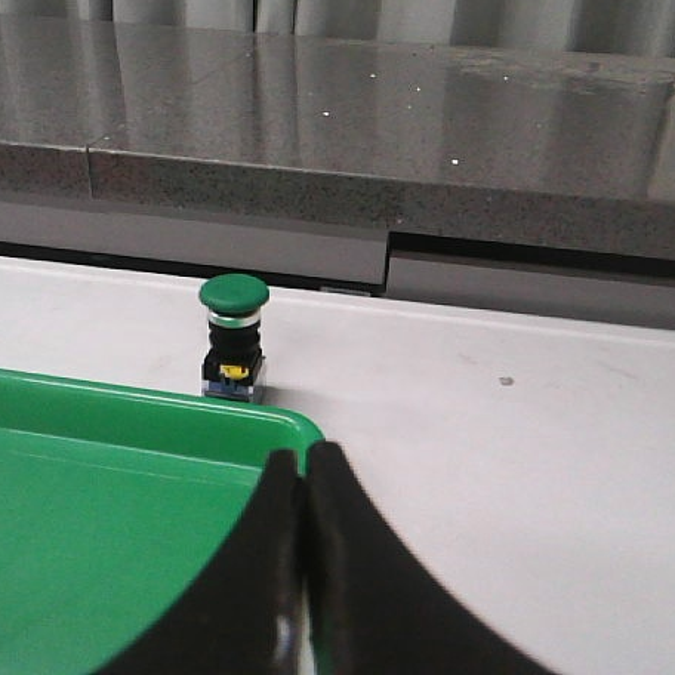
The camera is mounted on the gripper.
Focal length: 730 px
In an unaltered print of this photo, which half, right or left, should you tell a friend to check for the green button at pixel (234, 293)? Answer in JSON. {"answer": "left"}
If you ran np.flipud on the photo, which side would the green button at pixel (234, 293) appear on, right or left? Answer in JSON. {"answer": "left"}
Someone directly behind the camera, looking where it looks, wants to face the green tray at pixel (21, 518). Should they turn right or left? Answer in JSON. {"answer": "left"}
